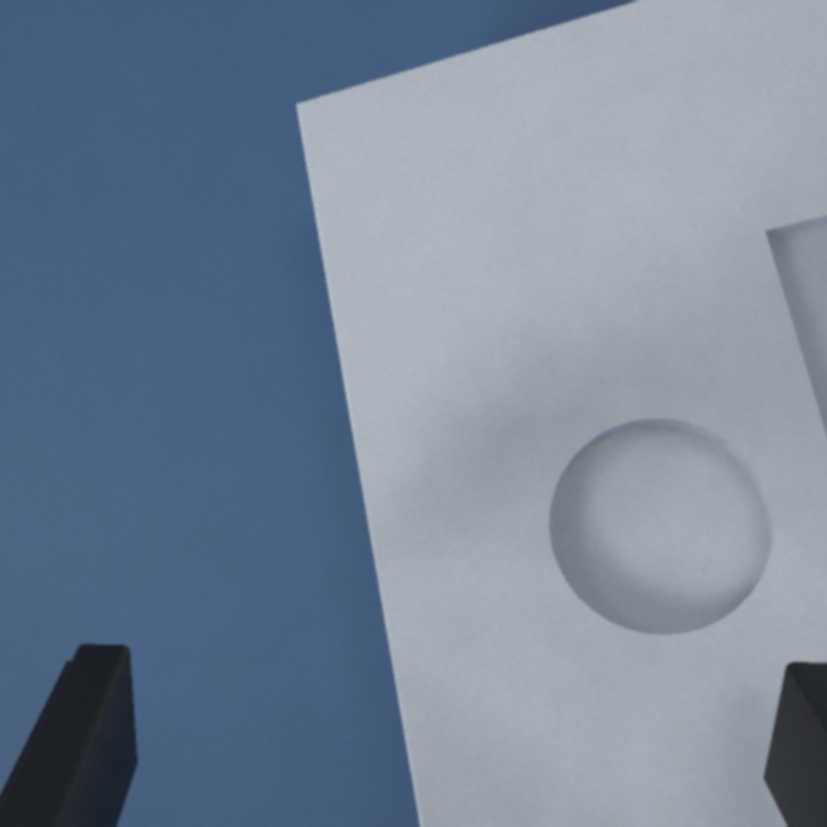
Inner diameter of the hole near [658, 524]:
1.1 inches
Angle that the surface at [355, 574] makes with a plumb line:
90°
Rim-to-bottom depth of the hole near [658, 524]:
0.2 inches
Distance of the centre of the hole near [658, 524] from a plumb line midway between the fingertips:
1.3 inches
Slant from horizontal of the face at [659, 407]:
0°
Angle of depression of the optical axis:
72°
